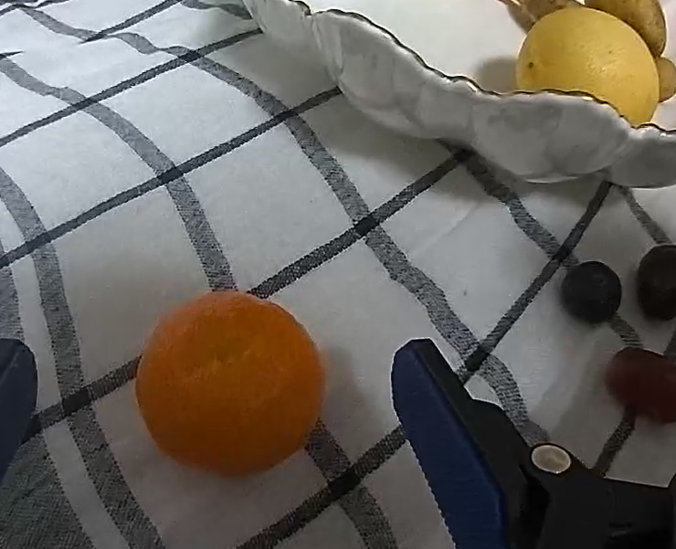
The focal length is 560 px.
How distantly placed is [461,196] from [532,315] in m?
0.053

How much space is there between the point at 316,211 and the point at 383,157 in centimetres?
3.8

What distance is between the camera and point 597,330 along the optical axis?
0.579ft

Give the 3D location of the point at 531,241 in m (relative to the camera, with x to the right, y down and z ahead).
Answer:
(0.070, -0.010, 0.196)

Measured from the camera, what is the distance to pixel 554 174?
0.581ft

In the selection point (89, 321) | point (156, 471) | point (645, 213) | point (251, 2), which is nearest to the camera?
point (156, 471)

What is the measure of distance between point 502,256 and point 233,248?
0.304ft

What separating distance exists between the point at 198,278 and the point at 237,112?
8.1 cm

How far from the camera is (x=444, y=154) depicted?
0.711 ft

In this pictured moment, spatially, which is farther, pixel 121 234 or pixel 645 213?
pixel 645 213

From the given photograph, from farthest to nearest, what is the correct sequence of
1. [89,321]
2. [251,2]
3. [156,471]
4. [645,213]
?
[645,213] > [251,2] > [89,321] > [156,471]

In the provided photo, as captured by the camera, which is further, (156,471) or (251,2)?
(251,2)

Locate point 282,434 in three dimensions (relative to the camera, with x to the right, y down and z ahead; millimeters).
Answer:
(-11, 37, 126)

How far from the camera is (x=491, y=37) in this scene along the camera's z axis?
26.1 cm

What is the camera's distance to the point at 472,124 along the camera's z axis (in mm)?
160

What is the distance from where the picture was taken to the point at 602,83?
179 millimetres

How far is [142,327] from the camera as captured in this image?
0.530 ft

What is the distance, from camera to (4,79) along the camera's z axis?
0.719 ft

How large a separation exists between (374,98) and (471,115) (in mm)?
33

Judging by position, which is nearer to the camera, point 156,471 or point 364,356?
point 156,471

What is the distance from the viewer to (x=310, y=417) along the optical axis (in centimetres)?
13.2

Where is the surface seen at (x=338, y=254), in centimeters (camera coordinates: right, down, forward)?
(0.0, -0.7, 18.5)

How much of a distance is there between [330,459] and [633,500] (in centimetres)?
8.6
